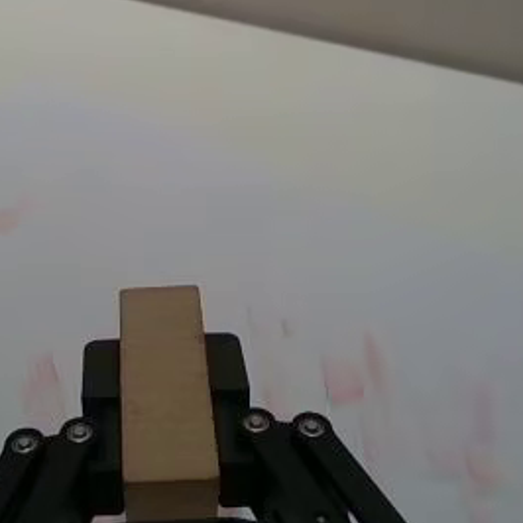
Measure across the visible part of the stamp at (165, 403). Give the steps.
Real size ≈ 1.7 cm
Edges: (120, 405), (213, 401)
Size in the image = √((213 − 120)² + (405 − 401)²) = 93 px
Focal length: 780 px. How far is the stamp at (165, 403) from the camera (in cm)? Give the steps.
Distance = focal length × real size / size in the image = 780 × 1.7 / 93 = 14.3 cm
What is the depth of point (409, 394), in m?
0.241
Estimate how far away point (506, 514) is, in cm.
21.2
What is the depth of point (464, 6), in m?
0.389
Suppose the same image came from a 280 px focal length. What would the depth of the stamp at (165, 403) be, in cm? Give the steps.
Distance = focal length × real size / size in the image = 280 × 1.7 / 93 = 5.1 cm
